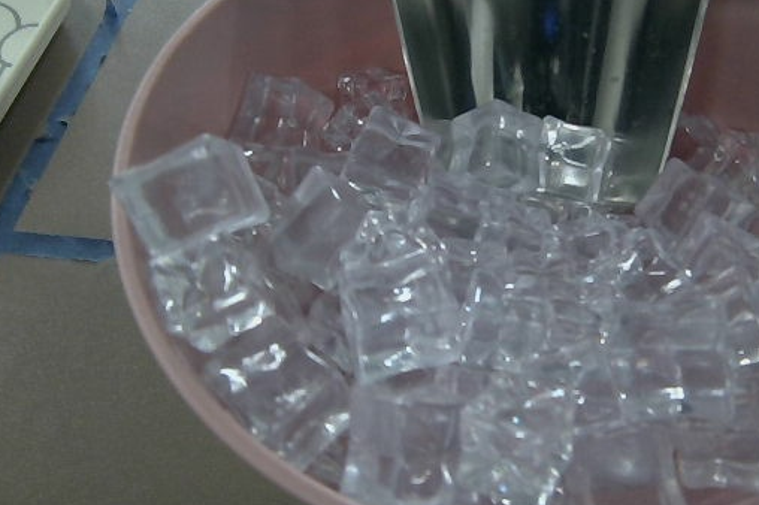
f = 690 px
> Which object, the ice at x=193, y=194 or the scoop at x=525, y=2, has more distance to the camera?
It's the scoop.
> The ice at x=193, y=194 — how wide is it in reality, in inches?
About 1.0 in, judging by the image.
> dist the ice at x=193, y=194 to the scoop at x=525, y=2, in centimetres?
Just about 11.0 cm.
